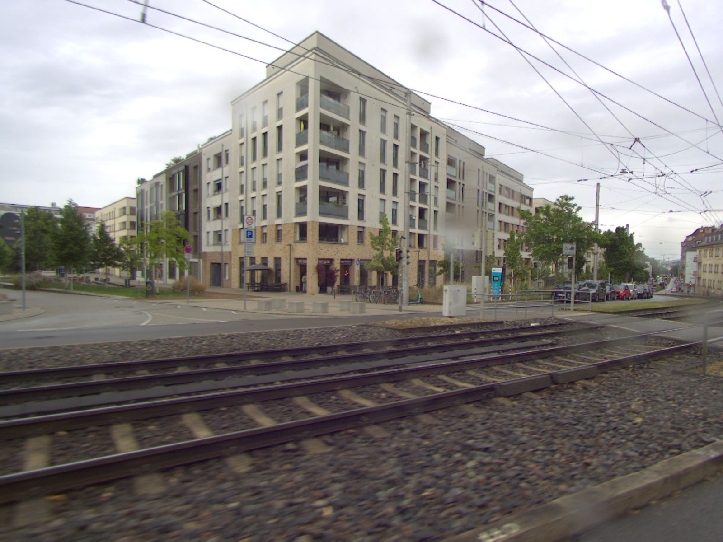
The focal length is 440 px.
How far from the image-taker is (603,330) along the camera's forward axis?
12.6 meters

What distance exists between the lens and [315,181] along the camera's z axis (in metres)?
36.9

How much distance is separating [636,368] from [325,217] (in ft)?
107

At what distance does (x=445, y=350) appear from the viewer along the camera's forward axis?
336 inches

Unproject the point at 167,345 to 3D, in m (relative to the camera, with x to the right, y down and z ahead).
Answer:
(-3.94, 1.46, 9.15)

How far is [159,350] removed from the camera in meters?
8.74

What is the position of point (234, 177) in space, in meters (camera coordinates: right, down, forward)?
(-13.58, -9.66, 48.15)

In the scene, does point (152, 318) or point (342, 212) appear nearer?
point (152, 318)

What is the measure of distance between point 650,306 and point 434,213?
108ft

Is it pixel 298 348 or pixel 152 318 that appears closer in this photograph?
pixel 298 348

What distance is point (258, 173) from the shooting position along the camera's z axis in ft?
144

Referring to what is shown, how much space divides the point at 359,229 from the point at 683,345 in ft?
114

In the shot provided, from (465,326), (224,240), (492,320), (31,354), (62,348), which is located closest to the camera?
(31,354)

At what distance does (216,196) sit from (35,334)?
4392cm

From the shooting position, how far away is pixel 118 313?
52.9 ft

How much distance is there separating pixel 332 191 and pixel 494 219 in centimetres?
3962

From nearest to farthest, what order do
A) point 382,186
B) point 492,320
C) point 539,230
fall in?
point 492,320 → point 539,230 → point 382,186

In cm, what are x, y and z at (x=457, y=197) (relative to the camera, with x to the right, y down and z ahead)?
(1310, -964, 6019)

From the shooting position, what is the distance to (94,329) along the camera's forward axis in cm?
1162

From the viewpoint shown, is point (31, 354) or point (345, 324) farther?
point (345, 324)

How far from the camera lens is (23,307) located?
56.9 feet

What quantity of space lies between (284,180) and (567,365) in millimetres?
35038

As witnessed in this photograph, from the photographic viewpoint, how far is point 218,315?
634 inches
